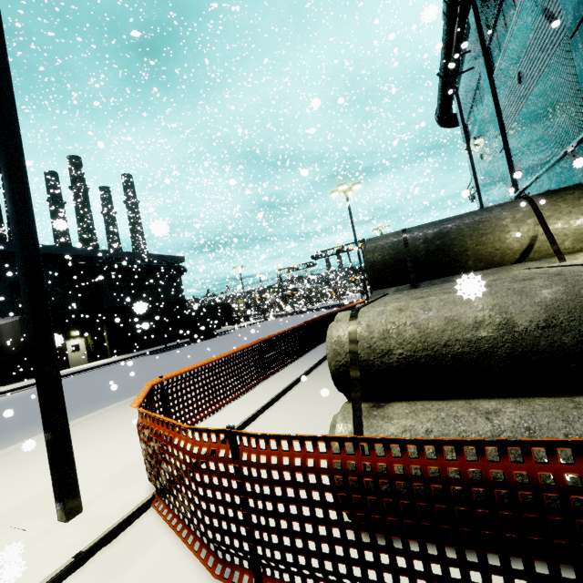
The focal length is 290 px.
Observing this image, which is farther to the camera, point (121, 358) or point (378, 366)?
point (121, 358)

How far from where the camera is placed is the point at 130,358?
2541cm

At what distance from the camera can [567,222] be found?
7031 millimetres

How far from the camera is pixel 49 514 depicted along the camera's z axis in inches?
138

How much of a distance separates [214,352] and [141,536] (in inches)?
625

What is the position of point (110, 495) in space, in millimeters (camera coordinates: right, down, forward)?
(-2267, 2552, 3654)

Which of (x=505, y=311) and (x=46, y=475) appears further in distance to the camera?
(x=46, y=475)

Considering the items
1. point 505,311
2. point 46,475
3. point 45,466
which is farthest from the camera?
point 45,466

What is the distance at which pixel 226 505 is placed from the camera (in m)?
2.24

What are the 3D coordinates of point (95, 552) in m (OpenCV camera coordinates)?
(-1.95, 2.59, 2.89)

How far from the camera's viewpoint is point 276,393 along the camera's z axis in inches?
256

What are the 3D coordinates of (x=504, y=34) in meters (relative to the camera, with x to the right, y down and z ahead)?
(9.10, -11.01, 12.47)

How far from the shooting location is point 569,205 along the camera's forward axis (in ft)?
23.2

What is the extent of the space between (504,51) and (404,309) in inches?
638

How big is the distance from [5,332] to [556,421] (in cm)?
3554

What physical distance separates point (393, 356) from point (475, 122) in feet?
76.3

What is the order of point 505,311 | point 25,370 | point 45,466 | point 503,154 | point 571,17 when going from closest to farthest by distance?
point 505,311, point 45,466, point 571,17, point 503,154, point 25,370

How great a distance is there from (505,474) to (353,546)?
102 cm

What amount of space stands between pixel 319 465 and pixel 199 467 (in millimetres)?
1087

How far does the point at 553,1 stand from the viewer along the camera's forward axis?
8.53 meters

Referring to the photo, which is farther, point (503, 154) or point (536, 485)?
point (503, 154)

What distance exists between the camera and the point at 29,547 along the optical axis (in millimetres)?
2959

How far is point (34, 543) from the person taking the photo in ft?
9.89
